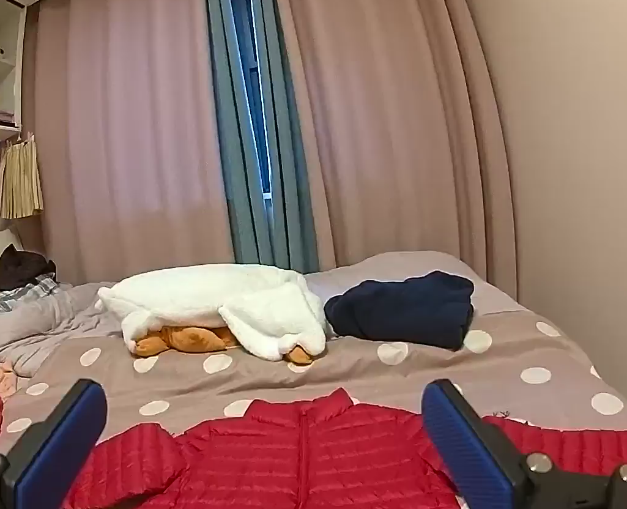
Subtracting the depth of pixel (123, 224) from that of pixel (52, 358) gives -72 cm.
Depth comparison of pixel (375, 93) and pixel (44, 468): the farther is pixel (375, 93).
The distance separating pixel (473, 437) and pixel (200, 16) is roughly 182 cm.
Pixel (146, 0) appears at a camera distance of 140 cm.
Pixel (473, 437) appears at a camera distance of 9 cm.
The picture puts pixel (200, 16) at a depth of 140 cm.
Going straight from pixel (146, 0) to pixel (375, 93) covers 120 cm.
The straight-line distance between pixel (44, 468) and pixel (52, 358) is 106 cm.
